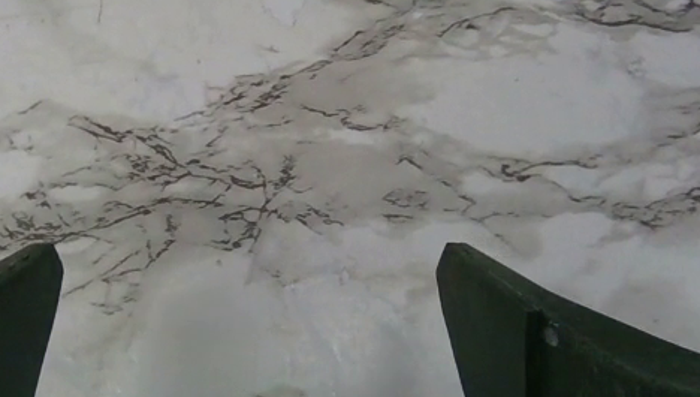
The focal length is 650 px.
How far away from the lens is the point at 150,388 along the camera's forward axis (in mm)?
188

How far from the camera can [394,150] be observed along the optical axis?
0.718 feet

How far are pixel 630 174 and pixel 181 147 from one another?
0.148 metres

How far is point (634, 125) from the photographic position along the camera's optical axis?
0.229 metres

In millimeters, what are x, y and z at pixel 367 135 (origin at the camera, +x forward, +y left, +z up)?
(220, -5, 21)

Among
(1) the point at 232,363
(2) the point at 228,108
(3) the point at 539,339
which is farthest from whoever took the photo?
(2) the point at 228,108

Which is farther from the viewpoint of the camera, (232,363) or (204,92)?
(204,92)

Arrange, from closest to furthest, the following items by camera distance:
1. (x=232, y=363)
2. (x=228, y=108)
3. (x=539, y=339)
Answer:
(x=539, y=339) < (x=232, y=363) < (x=228, y=108)

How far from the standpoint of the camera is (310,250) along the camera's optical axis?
0.205 m

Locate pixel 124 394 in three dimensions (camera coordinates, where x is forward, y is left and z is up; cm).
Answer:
(18.6, 6.7, -5.8)

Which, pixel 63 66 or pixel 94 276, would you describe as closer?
pixel 94 276

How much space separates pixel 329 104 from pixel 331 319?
73mm

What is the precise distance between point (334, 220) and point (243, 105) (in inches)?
2.02

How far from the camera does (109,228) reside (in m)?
0.202

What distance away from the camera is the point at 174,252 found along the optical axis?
201mm

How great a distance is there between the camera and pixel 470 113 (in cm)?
22.6

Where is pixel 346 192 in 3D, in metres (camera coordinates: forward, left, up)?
(0.213, 0.002, 0.002)

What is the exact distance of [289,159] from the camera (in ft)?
0.705

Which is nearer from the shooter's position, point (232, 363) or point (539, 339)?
point (539, 339)

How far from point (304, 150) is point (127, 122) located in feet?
0.202

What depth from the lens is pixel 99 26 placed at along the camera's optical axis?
226mm

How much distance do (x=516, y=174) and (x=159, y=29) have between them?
0.134 meters
